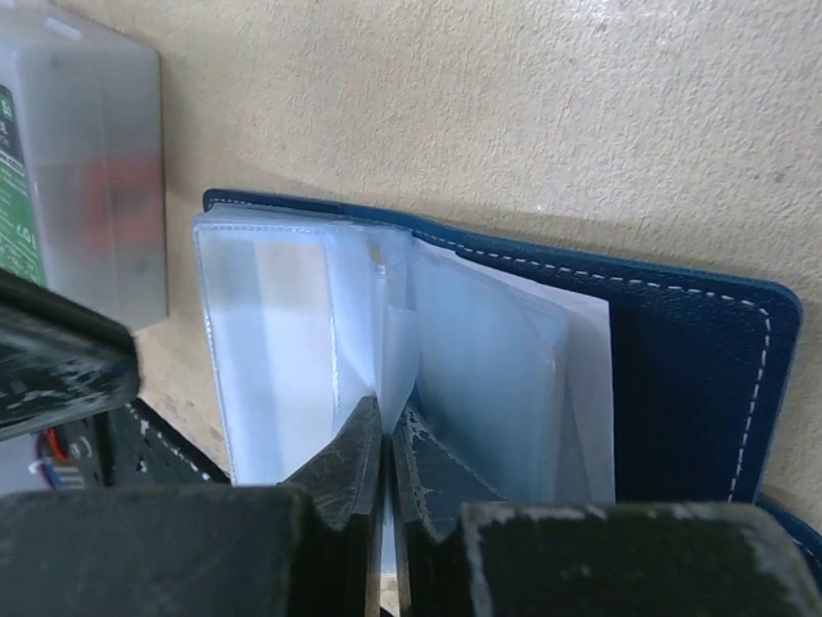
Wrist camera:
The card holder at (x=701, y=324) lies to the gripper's right.
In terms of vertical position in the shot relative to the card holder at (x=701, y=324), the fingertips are further down.
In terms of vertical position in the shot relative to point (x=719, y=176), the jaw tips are further down.
